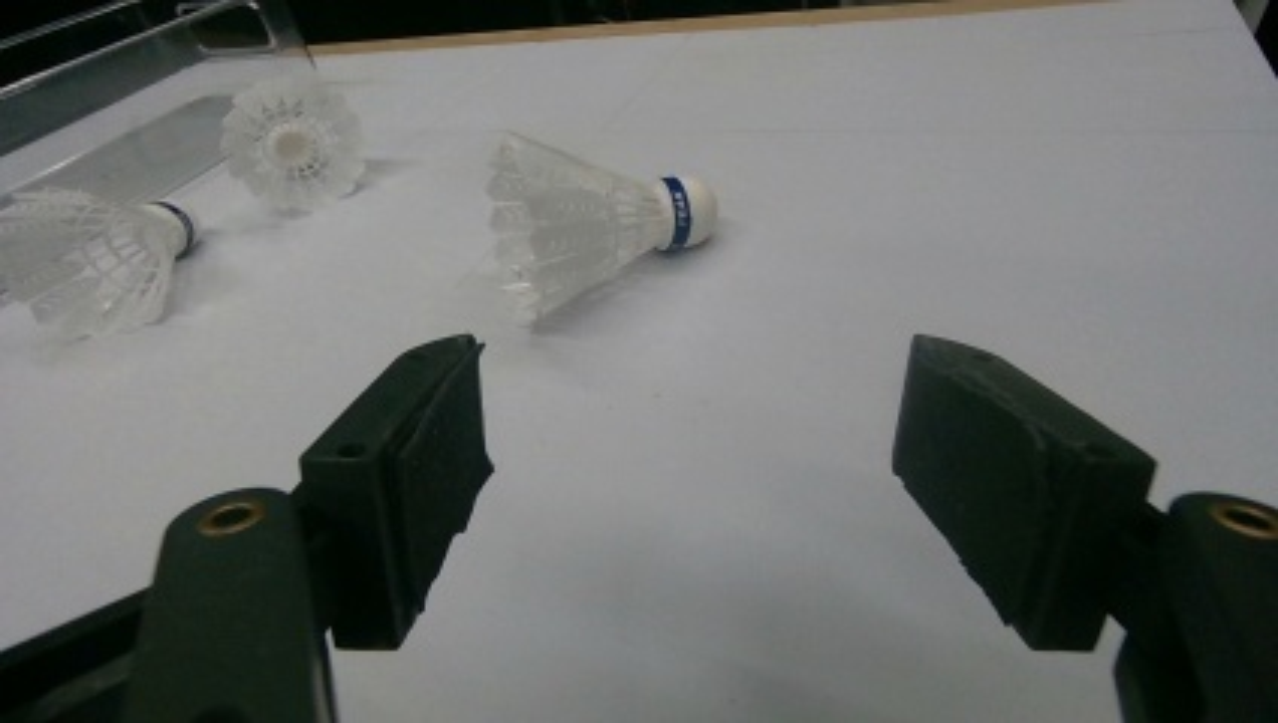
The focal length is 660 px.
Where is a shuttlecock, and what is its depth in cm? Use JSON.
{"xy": [290, 125], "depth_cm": 31.6}
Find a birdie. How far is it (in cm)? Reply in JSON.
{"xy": [91, 248], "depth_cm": 28.5}
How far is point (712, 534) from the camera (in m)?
0.153
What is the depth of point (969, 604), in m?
0.131
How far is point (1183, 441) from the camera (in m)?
0.152
